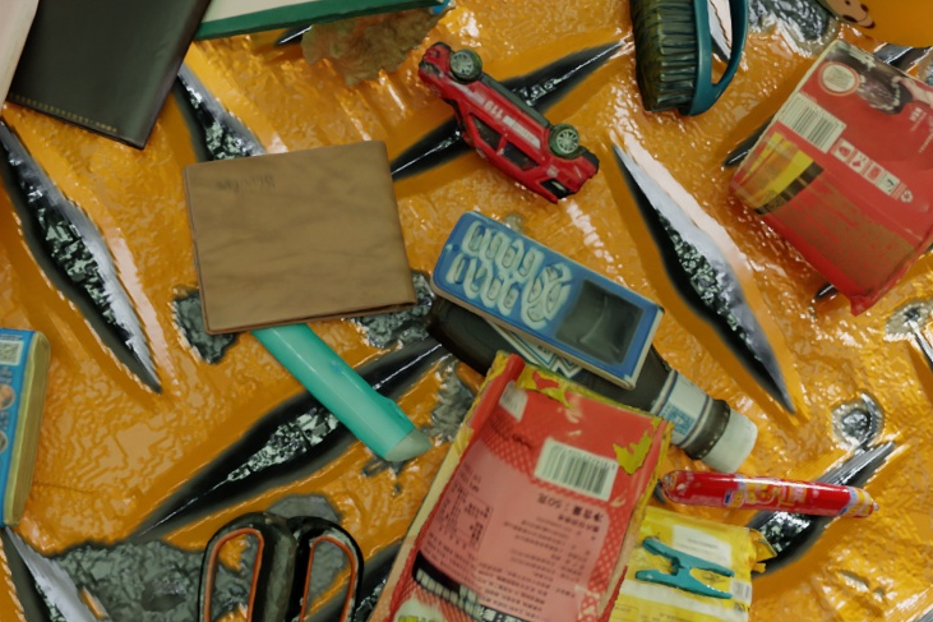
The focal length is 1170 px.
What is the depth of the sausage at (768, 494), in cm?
66.7
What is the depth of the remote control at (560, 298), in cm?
62.6
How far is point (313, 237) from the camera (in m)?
0.636
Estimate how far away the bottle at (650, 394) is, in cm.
66.2
